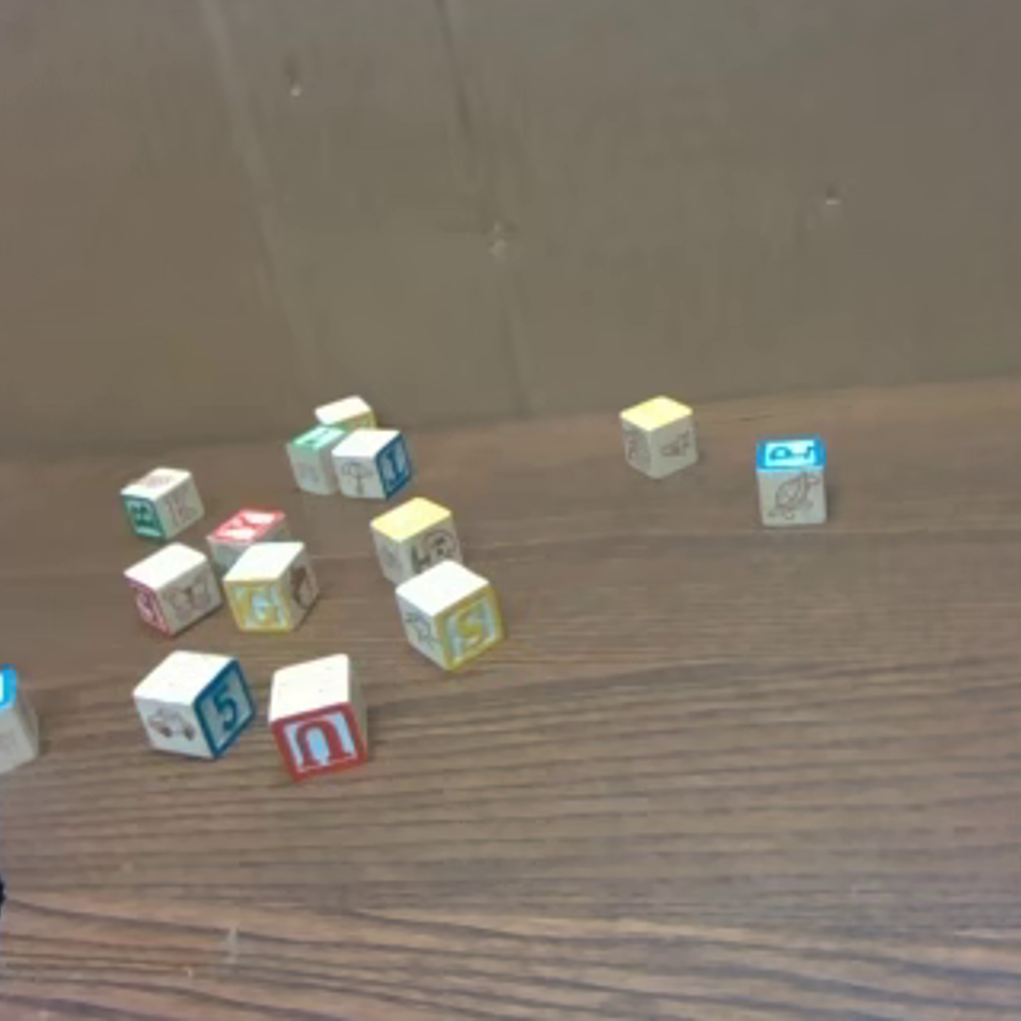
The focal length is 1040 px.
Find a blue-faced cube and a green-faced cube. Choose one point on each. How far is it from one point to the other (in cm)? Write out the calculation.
Blue-faced cube: pixel (789, 457), depth ≈ 47.7 cm
Green-faced cube: pixel (157, 499), depth ≈ 57.6 cm
Gap across the image ≈ 32.8 cm
Depth gap = 57.6 − 47.7 = 9.9 cm
Straight-line distance = √(gap across the image² + depth gap²) = √(32.8² + 9.9²) = 34.3 cm
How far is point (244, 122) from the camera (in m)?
0.61
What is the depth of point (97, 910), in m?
0.34
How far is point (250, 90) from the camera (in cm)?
60.4
